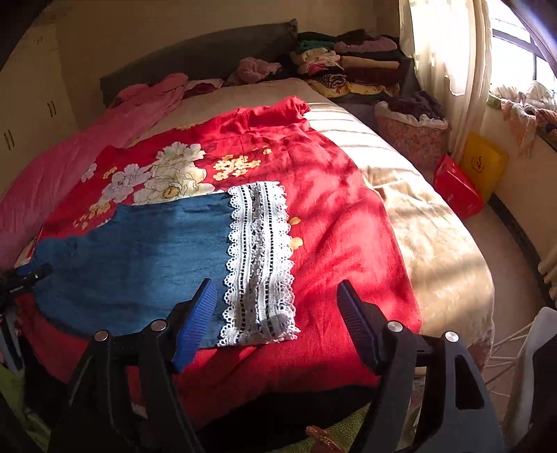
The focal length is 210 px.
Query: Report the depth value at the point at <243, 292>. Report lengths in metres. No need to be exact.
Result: 0.20 metres
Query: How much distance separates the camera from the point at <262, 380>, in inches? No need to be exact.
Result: 5 inches
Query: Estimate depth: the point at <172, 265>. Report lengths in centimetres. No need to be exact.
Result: 23 centimetres
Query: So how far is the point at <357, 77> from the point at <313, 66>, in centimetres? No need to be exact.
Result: 36 centimetres
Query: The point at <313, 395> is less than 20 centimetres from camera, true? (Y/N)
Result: Y
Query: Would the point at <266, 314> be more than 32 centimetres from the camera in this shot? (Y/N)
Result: N
